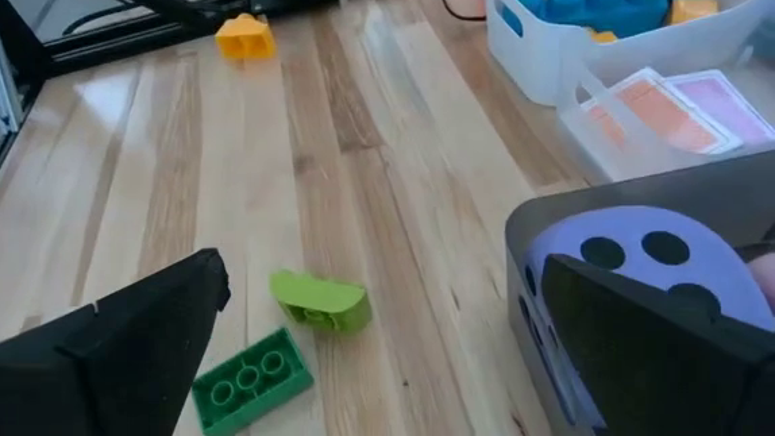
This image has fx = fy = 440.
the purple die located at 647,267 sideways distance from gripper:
0.12 meters right
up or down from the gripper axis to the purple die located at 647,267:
down
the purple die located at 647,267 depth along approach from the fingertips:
0.07 meters
